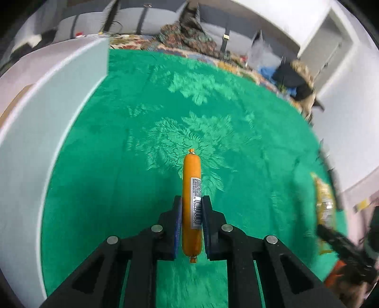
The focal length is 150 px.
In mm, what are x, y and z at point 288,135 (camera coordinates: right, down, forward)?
(289, -85, 361)

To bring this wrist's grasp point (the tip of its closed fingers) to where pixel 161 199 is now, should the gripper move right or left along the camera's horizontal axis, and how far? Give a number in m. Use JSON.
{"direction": "left", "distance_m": 0.033}

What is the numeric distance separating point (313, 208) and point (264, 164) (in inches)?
7.13

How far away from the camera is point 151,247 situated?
62 mm

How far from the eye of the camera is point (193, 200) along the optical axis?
111 millimetres

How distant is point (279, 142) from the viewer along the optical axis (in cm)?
31.3

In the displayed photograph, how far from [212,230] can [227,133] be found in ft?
0.678

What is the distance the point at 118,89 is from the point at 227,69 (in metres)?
0.725

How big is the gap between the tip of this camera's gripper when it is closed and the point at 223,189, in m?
0.075

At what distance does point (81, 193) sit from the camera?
0.418 feet

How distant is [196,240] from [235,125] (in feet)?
0.795

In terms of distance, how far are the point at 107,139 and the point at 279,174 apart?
300mm

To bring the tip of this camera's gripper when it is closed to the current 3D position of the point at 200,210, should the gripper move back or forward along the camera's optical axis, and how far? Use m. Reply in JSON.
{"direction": "back", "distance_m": 0.023}

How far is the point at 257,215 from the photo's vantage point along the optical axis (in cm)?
18.7

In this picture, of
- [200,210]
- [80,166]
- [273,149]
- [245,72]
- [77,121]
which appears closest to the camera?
[200,210]

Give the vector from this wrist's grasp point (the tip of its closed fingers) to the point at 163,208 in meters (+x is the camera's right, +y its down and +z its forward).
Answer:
(-0.030, 0.015, 0.023)

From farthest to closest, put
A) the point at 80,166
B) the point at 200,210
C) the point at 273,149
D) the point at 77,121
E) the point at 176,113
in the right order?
1. the point at 273,149
2. the point at 176,113
3. the point at 77,121
4. the point at 80,166
5. the point at 200,210

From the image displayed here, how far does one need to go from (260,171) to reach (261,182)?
0.071 feet

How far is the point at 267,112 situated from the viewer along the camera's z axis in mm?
381

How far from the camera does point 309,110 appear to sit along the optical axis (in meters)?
0.935

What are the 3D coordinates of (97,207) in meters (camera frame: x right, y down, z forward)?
(-0.100, 0.047, 0.128)

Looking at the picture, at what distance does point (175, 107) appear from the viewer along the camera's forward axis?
249mm

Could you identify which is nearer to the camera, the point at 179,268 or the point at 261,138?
the point at 179,268

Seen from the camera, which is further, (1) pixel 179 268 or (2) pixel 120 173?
(2) pixel 120 173

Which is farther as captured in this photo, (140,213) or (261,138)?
(261,138)

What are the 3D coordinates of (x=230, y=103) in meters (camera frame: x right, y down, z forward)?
(0.092, -0.144, 0.323)

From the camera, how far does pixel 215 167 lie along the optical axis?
0.206 metres
